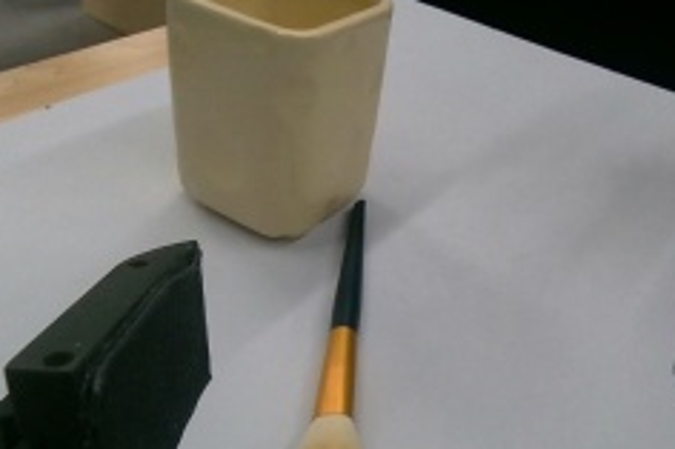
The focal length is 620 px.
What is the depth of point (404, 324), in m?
0.290
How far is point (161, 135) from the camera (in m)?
0.382
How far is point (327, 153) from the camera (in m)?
0.296
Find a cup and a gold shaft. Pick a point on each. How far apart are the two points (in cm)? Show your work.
Cup: pixel (281, 47), depth ≈ 24.9 cm
Gold shaft: pixel (336, 393), depth ≈ 24.0 cm
Offset across the image ≈ 13.9 cm
Depth offset = 24.9 - 24.0 = 0.9 cm
Total distance = sqrt(offset across the image^2 + depth offset^2) = sqrt(13.9^2 + 0.9^2) = 13.9 cm
